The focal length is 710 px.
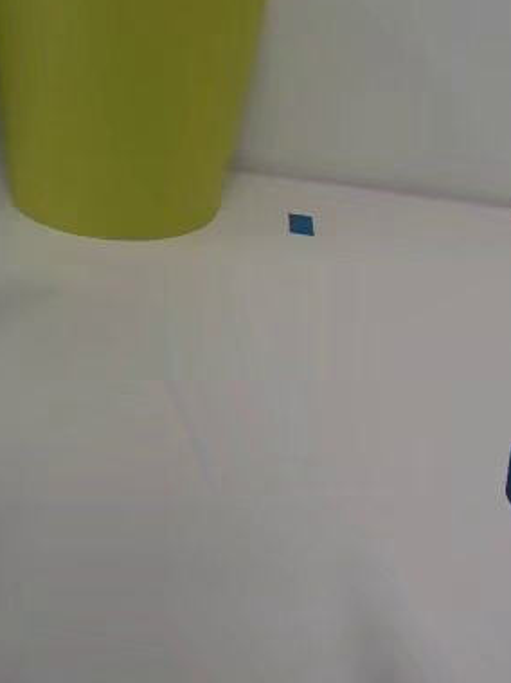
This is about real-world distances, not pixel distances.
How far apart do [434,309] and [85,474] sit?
0.261 meters

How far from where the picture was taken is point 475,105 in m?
0.602

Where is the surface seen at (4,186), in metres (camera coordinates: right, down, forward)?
(-0.189, -0.117, 0.520)

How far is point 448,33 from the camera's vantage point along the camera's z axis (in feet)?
1.856

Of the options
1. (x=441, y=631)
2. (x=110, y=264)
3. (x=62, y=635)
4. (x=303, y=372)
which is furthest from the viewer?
(x=110, y=264)

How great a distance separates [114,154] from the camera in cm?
43.5

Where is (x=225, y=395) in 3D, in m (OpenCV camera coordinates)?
(-0.015, 0.026, 0.351)

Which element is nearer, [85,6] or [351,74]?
[85,6]

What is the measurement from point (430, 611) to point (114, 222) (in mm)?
309

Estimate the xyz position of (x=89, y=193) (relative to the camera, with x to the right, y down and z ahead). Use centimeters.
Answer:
(-10.8, -9.6, 45.1)

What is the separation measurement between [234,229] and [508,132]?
0.281m

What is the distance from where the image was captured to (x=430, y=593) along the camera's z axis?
0.270 m

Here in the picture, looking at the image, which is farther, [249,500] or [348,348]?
[348,348]

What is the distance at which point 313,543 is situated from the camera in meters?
0.281

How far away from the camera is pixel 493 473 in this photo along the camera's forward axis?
1.092ft

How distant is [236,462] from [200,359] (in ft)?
0.249

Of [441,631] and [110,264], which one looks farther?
[110,264]

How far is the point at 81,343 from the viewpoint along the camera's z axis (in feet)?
1.208

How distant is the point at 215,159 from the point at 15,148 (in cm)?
13.5

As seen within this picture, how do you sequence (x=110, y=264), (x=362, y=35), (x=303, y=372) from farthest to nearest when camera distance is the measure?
(x=362, y=35)
(x=110, y=264)
(x=303, y=372)

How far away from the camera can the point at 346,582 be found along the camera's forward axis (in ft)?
0.881

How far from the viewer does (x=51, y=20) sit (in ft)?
1.276

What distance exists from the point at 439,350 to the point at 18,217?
0.293 m
